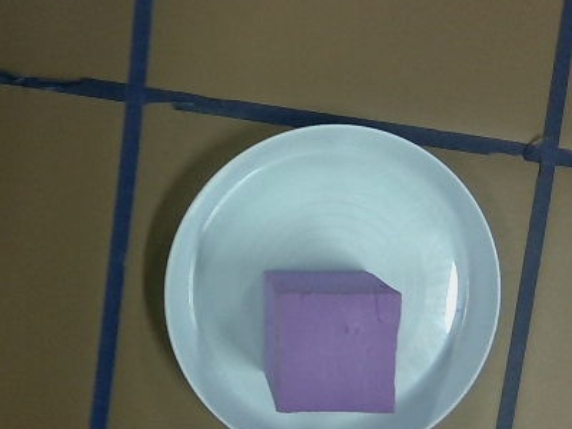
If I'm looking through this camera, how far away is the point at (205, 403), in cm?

Looks like 36.5 cm.

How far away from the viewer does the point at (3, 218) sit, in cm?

Maybe 35.8 cm.

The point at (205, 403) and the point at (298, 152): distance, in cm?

approx 15.0 cm

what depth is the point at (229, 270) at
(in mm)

It's about 376 mm away.

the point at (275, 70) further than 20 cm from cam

Yes

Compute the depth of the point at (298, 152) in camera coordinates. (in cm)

It's 37.4 cm away.

